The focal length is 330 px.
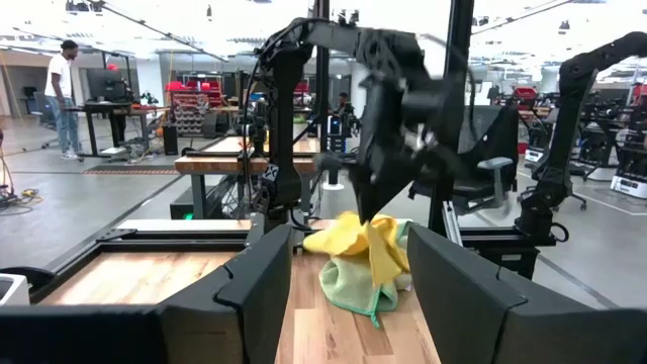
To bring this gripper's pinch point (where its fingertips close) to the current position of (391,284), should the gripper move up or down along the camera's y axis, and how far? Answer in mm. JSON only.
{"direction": "down", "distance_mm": 141}

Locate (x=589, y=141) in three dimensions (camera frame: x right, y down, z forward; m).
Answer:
(2.971, -0.494, 3.644)

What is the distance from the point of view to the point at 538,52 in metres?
4.458

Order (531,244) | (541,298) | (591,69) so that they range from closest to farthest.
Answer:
(541,298) → (591,69) → (531,244)

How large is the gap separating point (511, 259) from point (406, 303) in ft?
1.170

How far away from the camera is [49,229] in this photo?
2845 mm

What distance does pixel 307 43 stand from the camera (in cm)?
59.5

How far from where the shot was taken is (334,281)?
1.821 ft

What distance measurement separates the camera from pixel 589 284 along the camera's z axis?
6.821 ft

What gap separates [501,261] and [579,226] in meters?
2.959

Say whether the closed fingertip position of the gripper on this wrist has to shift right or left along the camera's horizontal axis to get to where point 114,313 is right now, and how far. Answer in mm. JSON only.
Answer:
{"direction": "left", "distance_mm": 32}

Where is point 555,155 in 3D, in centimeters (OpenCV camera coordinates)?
(49.0, -6.3, 69.2)

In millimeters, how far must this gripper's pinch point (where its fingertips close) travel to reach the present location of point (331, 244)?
497

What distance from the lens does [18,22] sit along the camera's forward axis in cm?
457.2

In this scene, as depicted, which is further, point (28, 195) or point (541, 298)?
point (28, 195)

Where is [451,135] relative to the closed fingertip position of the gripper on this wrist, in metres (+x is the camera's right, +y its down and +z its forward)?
(0.158, -0.085, 0.328)

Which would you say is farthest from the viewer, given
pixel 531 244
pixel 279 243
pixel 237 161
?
pixel 237 161

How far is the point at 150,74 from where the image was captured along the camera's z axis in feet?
15.965

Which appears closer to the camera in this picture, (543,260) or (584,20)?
(543,260)

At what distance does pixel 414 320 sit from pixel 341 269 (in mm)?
137

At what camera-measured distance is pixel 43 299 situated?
52.7 centimetres

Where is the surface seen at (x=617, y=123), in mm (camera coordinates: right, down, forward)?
(3129, -656, 3478)

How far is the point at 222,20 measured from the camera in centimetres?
458.6

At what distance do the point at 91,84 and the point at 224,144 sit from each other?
3966 mm

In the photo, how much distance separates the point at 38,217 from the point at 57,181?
4.670 ft

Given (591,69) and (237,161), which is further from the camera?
(237,161)
